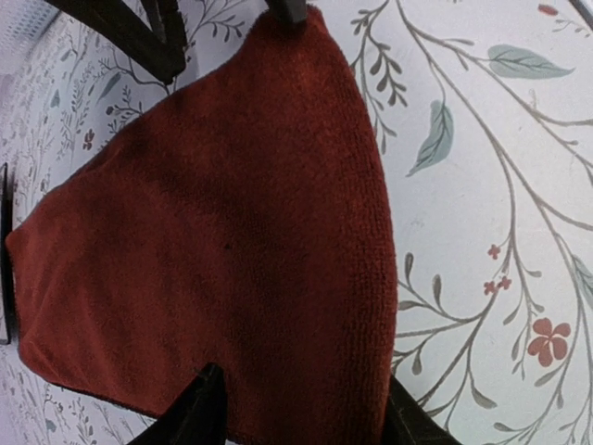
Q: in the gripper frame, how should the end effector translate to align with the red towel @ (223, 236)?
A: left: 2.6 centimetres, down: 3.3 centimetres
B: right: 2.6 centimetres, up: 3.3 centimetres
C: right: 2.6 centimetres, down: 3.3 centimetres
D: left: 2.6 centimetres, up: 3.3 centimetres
D
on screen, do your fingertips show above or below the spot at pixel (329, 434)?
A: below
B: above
B
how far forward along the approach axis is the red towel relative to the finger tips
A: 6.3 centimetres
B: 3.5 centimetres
B
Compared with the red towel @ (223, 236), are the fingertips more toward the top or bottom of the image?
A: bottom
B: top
A
